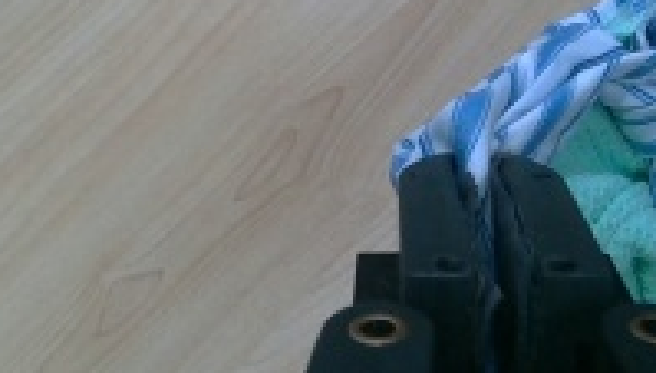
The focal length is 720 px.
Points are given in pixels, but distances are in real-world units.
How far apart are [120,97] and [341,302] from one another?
13.2 centimetres

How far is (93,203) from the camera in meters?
0.291

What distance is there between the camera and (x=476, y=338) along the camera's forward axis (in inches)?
2.96

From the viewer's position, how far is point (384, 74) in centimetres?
28.6

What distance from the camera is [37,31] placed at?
331 mm

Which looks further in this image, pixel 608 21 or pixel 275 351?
pixel 275 351

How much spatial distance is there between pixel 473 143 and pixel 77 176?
23.8 cm

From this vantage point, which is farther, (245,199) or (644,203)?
(245,199)

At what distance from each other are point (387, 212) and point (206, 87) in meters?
0.096

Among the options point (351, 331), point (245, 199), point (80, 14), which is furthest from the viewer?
point (80, 14)

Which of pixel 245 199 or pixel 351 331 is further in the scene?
pixel 245 199

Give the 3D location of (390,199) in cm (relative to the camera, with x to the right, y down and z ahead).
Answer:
(2.4, 0.5, 26.4)

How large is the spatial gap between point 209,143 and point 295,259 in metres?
0.062

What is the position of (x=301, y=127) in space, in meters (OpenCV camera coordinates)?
(-0.009, -0.023, 0.284)

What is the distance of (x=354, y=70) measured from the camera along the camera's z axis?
0.948ft

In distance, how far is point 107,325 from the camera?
26.9cm

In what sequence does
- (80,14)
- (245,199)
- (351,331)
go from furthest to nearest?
(80,14) > (245,199) > (351,331)

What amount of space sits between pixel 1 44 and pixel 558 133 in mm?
301

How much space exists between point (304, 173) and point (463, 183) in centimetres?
18.9

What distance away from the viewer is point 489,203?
89mm

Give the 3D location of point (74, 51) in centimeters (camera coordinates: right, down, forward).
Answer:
(-10.9, -5.9, 32.3)

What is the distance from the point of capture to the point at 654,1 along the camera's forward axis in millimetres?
105

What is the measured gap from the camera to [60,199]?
294 millimetres
